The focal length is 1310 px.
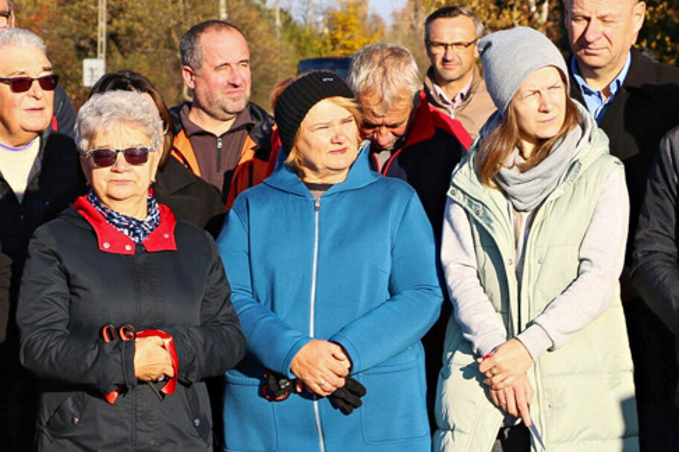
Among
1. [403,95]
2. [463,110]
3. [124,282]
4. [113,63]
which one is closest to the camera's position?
[124,282]

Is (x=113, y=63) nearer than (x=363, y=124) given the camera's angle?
No

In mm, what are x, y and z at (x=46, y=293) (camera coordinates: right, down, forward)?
(-974, 225, 4331)

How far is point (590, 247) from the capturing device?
14.9 feet

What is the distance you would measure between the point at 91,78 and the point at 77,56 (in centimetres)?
1232

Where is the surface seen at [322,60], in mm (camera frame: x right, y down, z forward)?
(-159, -1562, 12451)

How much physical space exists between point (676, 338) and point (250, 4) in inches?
2142

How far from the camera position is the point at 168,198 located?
5150 mm

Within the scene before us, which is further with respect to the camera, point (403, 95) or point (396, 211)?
point (403, 95)

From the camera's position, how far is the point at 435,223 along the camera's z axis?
540 cm

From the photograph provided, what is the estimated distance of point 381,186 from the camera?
4808 mm

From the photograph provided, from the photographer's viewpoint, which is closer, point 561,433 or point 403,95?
point 561,433

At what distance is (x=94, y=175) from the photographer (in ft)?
14.7

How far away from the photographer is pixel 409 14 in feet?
213

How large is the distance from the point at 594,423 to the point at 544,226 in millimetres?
687

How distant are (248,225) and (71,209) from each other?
2.20ft

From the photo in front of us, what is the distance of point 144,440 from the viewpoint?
431 cm

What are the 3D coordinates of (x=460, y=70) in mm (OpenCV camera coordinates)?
(715, -918, 7818)

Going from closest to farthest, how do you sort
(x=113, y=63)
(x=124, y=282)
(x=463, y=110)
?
(x=124, y=282), (x=463, y=110), (x=113, y=63)

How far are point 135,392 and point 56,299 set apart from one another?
1.35 feet

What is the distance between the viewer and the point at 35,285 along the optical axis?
14.2 ft

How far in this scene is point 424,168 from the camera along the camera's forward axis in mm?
5522

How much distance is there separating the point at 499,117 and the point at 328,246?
0.77m
